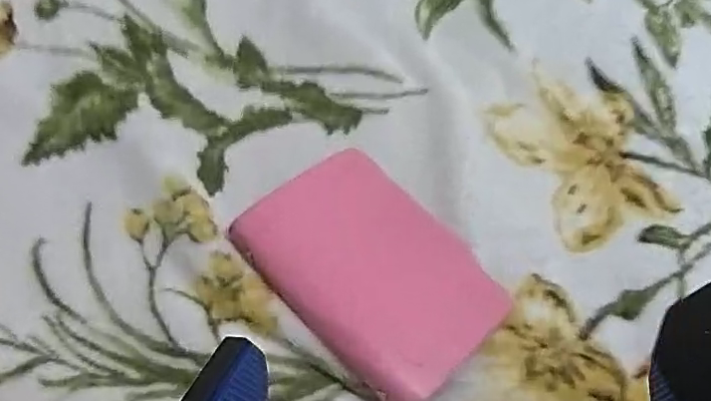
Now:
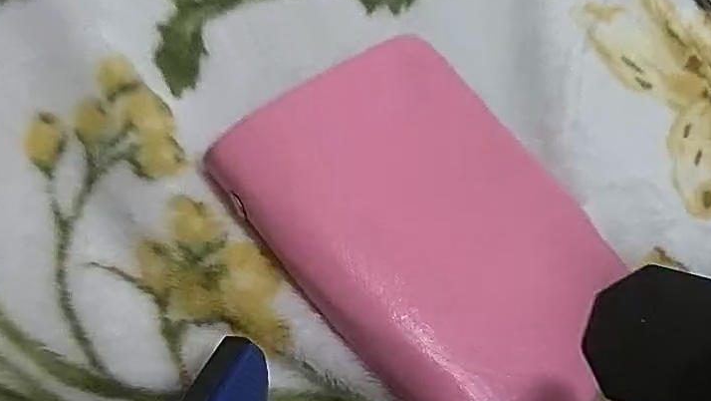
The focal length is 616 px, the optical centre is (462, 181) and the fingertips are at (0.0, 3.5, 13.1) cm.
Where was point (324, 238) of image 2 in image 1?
[300, 272]
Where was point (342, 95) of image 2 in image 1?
[306, 190]
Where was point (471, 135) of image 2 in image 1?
[389, 208]
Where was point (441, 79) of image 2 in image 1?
[372, 174]
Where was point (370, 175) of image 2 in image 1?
[324, 235]
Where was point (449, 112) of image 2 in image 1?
[374, 195]
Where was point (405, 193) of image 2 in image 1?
[345, 244]
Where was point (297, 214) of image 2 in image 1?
[283, 259]
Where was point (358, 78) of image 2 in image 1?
[320, 177]
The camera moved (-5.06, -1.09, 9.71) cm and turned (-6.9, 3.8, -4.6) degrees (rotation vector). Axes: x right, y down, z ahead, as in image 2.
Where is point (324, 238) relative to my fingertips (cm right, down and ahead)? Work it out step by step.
Same point in image 1: (300, 272)
Lens distortion: too large to triangulate
Estimated depth ≈ 12.7 cm
Right of the camera = (x − centre x) × depth ÷ focal length = (324 − 462) × 12.7 ÷ 616 = -2.8 cm
Down from the camera = (y − centre y) × depth ÷ focal length = (238 − 181) × 12.7 ÷ 616 = 1.2 cm
Offset = (right, down, depth) − fingertips = (-2.8, 1.2, 12.7) − (0.0, 3.5, 13.1) = (-2.8, -2.3, -0.4) cm
Is that point where the fingertips would close? no
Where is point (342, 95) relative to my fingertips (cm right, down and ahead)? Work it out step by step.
Same point in image 1: (306, 190)
Lens distortion: small
Without the rotation = (306, 190) rotated by (6.9, -3.8, 4.6) degrees = (263, 100)
Shift in x = 263 − 342 = -79 px
Pixels from centre = 263 − 462 = -199 px
Depth = (focal length × move right − pixels from centre × move ahead) ÷ shift = (616 × (-5.06) − (-199) × 9.71) ÷ (-79) = (-3116.96 − (-1932.29)) ÷ (-79) = -1184.67 ÷ (-79) = 15.0 cm
Right of the camera = (x − centre x) × depth ÷ focal length = (342 − 462) × 15.0 ÷ 616 = -2.9 cm
Down from the camera = (y − centre y) × depth ÷ focal length = (95 − 181) × 15.0 ÷ 616 = -2.1 cm
Offset = (right, down, depth) − fingertips = (-2.9, -2.1, 15.0) − (0.0, 3.5, 13.1) = (-2.9, -5.6, 1.9) cm
Is that point where the fingertips would close? no
